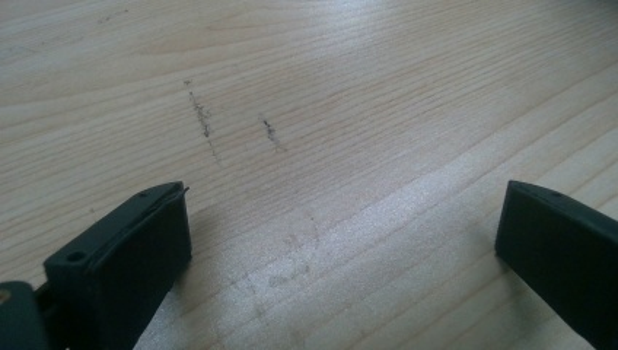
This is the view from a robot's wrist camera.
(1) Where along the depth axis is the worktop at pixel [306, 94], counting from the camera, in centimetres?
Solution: Looking through the camera, the worktop at pixel [306, 94] is about 12.3 cm away.
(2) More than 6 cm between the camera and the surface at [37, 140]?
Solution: Yes
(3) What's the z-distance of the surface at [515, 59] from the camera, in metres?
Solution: The estimated depth of the surface at [515, 59] from the camera is 0.131 m.
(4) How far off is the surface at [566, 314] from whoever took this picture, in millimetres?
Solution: The surface at [566, 314] sits 68 mm from the camera.
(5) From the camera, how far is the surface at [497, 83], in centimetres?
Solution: The surface at [497, 83] appears at a camera distance of 12.5 cm.
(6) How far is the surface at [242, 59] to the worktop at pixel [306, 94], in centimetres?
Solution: The distance separating the surface at [242, 59] and the worktop at pixel [306, 94] is roughly 3.3 cm.
